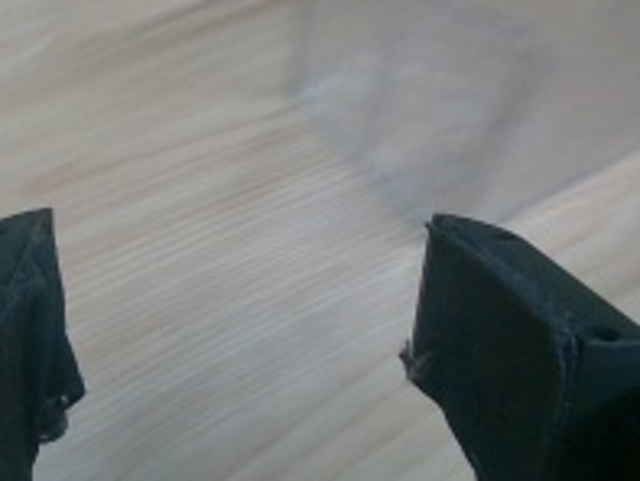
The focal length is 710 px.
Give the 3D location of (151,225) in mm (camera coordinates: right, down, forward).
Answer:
(-49, -4, 201)

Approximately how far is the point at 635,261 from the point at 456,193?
6.1cm

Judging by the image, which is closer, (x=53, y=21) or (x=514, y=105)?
(x=514, y=105)

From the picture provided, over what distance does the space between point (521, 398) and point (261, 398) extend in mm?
99

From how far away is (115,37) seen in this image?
24.9 centimetres

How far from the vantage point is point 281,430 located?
0.171m

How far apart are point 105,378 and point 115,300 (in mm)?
23

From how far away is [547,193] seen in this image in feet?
0.748

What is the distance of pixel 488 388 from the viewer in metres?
0.092

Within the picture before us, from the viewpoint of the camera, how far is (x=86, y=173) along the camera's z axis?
8.24 inches

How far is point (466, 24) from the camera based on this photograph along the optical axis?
6.57 inches

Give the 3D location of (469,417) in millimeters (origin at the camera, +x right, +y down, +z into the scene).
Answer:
(19, 23, 96)

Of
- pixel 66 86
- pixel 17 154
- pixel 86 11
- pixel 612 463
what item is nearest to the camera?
pixel 612 463

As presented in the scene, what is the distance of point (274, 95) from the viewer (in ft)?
0.796

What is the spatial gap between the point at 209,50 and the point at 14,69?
0.228ft

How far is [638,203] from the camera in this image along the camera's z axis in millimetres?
236

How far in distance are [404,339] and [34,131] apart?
0.131 metres

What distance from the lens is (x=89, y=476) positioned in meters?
0.156

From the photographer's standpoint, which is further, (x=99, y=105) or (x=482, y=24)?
(x=99, y=105)

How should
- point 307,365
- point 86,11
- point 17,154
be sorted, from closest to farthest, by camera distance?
point 307,365 < point 17,154 < point 86,11

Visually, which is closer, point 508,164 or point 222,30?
point 508,164

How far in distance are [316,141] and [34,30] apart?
0.113 metres

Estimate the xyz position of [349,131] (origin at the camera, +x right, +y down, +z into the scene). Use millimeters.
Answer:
(8, -33, 222)
